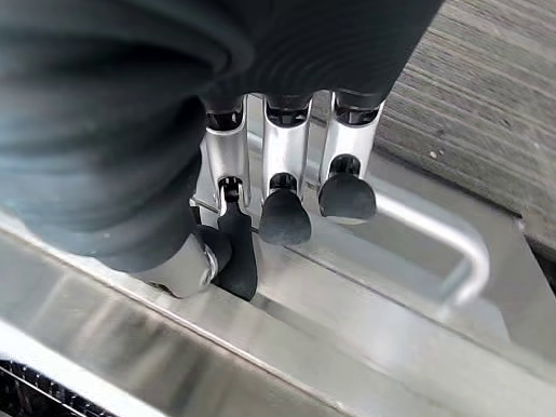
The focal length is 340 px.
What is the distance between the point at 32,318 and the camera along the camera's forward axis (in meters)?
0.091

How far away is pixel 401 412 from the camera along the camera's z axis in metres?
0.109

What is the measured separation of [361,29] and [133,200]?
0.055 m

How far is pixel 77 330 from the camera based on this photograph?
0.091m

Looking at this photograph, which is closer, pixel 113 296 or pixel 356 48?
pixel 356 48

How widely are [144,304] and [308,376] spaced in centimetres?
5.7

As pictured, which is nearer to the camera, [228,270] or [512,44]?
[228,270]

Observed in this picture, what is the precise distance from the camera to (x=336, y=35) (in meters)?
0.072

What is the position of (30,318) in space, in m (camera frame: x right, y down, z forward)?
(-0.072, 0.032, 0.091)

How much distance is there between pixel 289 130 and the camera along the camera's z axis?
0.141 metres

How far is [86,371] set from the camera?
84mm

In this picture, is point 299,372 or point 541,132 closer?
point 299,372

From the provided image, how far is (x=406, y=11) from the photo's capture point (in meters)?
0.070

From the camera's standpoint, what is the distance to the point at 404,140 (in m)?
0.641

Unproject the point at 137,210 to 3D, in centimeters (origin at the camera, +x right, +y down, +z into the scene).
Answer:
(-2.7, 0.0, 6.4)

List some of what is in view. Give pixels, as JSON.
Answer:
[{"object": "bar handle", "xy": [449, 242]}]

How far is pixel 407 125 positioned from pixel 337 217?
1.797ft

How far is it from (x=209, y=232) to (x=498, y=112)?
624mm
